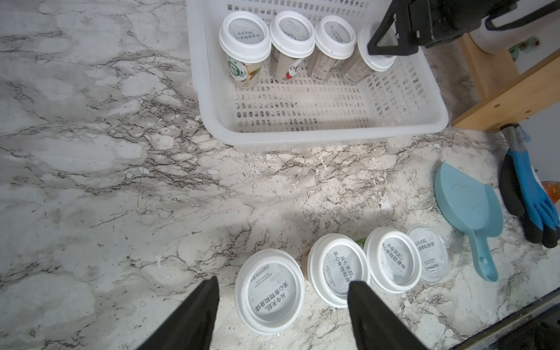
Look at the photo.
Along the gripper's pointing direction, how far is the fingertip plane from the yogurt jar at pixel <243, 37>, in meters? Around 0.261 m forward.
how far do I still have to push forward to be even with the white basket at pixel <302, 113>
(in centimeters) Still 30.1 cm.
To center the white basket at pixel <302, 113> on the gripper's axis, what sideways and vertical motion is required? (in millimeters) Shift 36 mm to the right and 26 mm up.
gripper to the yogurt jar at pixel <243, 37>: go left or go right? Left for the yogurt jar at pixel <243, 37>.
